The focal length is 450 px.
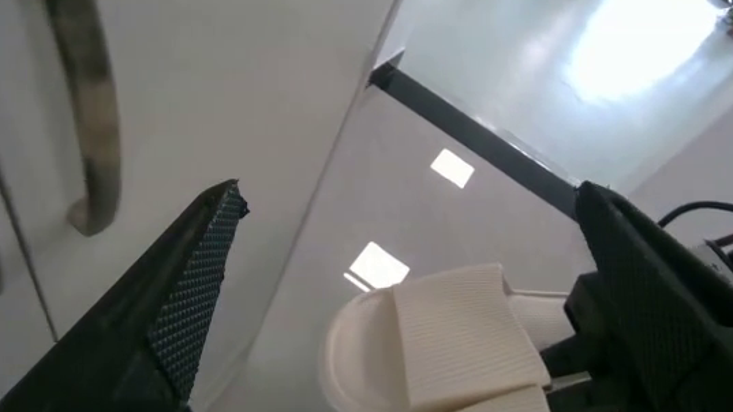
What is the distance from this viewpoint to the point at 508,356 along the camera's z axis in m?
0.251

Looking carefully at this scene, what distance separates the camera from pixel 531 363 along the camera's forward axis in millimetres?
243

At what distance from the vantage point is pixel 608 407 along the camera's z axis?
24.1cm

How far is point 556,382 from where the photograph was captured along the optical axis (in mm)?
259

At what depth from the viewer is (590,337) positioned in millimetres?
257

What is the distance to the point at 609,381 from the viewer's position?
0.791ft
